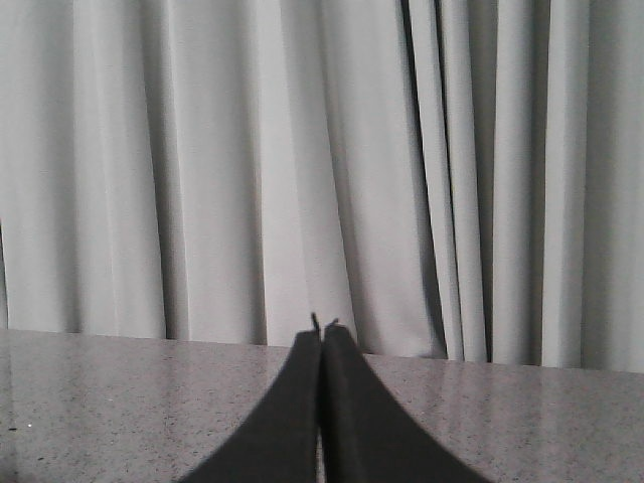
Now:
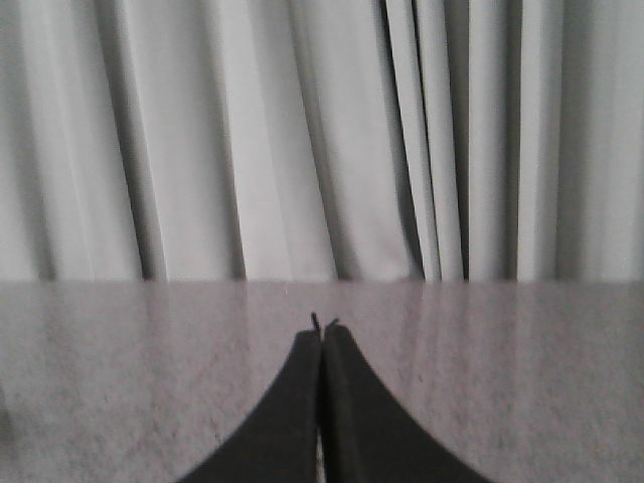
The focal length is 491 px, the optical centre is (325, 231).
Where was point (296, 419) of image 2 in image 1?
on the gripper
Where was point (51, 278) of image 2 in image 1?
[77, 332]
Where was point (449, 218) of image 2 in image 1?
[473, 297]
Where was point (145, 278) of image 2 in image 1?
[167, 337]
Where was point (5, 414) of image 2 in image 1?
[25, 469]
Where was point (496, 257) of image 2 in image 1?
[520, 339]
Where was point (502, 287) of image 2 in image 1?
[526, 371]
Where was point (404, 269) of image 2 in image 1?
[426, 346]
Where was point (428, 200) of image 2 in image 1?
[452, 277]
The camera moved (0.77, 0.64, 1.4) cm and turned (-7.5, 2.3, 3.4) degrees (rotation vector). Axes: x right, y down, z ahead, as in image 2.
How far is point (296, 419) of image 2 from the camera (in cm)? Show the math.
Match in image 1: it moves with the camera, so can't triangulate
Depth ≈ 7.6 cm
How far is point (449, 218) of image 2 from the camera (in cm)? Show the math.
Match in image 1: (473, 297)
Lens distortion: small
Without the rotation = (473, 297) rotated by (7.5, -2.3, -3.4) degrees = (452, 224)
Disparity in y = 224 − 218 = 6 px, too small to triangulate
Depth ≈ 62.4 cm
